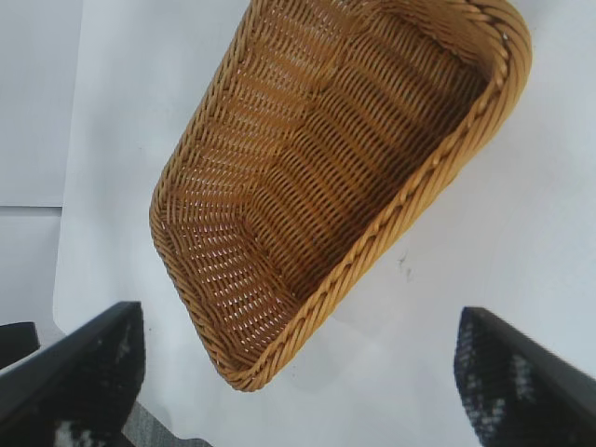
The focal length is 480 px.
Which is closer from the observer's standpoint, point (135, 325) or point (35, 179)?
point (135, 325)

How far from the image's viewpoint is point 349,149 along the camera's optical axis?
363 millimetres

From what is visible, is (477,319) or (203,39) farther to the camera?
(203,39)

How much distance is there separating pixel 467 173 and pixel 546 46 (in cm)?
8.5

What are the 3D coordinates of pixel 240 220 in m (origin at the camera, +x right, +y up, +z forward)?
(-0.055, -0.007, 0.436)

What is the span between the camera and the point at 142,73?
56.8cm

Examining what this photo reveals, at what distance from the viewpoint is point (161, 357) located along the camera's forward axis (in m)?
0.517

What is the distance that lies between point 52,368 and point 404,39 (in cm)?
31.7

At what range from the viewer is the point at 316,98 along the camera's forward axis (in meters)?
0.386

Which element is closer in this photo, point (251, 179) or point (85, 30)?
point (251, 179)

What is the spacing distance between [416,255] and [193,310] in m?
0.166

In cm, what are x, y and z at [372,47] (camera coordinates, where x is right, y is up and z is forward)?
(5.3, 12.2, 35.6)

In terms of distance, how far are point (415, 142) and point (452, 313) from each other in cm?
11.6

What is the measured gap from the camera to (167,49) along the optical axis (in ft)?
1.765

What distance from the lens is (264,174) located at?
1.373 feet

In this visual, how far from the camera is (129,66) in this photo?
588 mm

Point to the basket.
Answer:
[415,201]

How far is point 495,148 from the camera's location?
0.296 m
